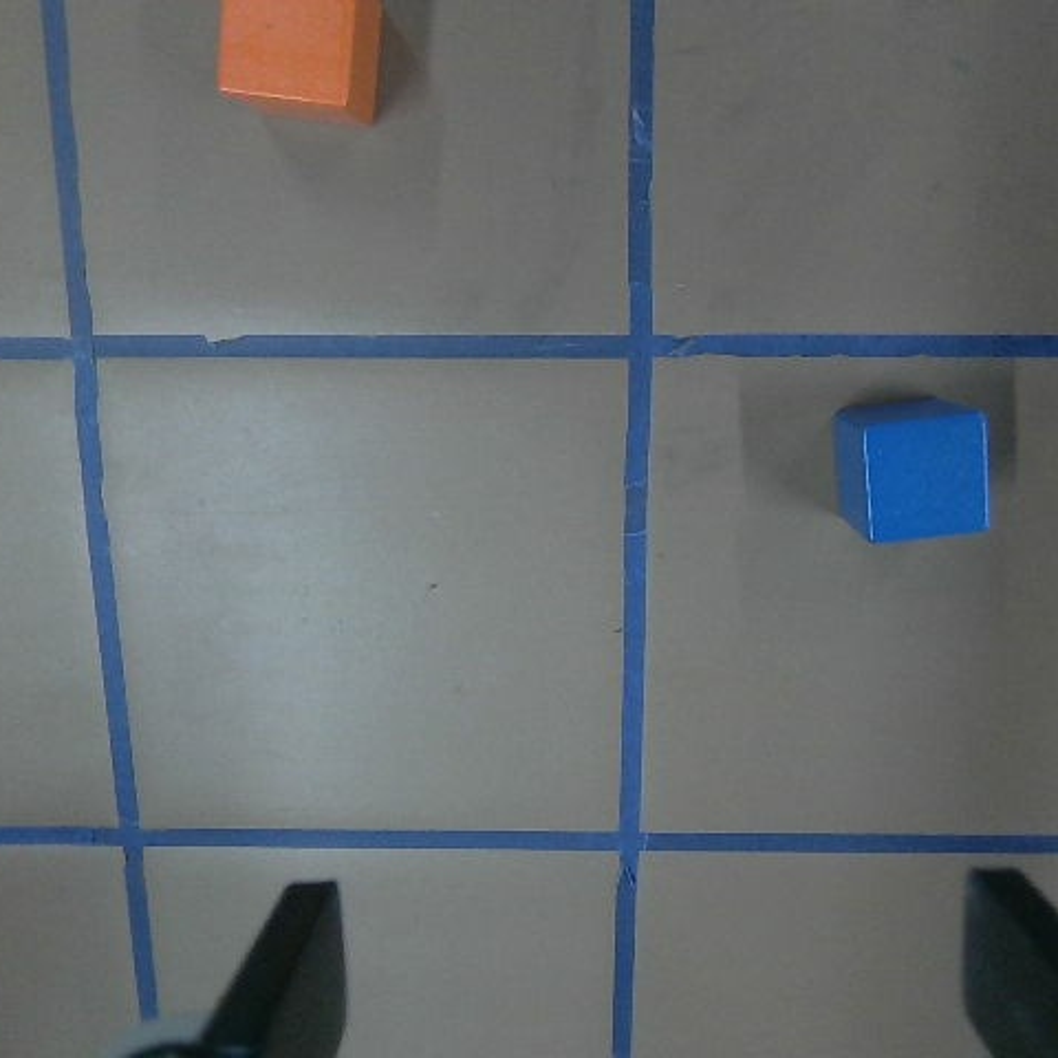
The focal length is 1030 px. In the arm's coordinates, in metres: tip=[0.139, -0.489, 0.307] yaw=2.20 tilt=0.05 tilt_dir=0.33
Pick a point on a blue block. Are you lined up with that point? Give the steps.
Blue block: at (911, 457)
Where the gripper would land: (609, 545)
Gap right in the picture ≈ 0.120 m
Gap up in the picture ≈ 0.043 m
Picture right, in the arm's axes = (cos(yaw), sin(yaw)) = (cos(2.20), sin(2.20)) = (-0.589, 0.808)
Picture up, in the arm's axes = (-sin(yaw), cos(yaw)) = (-0.808, -0.589)
Move = gap right × picture right + gap up × picture up = 0.120 × (-0.589, 0.808) + 0.043 × (-0.808, -0.589) = (-0.105, 0.072) m
Goal = tip + move = (0.139, -0.489) + (-0.105, 0.072) = (0.034, -0.417) m
Length of the move = √((-0.105)² + 0.072²) = 0.127 m
Lined up (within 0.02 m)? 0.127 ≥ 0.02, so no
